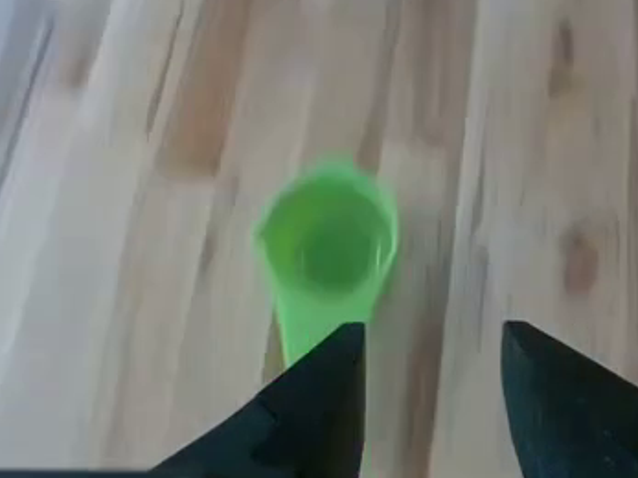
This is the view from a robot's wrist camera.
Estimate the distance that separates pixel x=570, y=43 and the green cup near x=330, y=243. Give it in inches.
approximately 7.1 in
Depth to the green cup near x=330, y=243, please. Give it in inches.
approximately 12.3 in
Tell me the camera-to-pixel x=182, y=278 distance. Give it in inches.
approximately 12.8 in
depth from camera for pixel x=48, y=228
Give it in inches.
approximately 13.6 in
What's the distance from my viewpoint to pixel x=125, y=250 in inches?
approximately 13.2 in
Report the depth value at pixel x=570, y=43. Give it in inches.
approximately 12.9 in
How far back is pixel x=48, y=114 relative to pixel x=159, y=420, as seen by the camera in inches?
approximately 2.5 in
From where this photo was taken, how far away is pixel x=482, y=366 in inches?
approximately 11.2 in
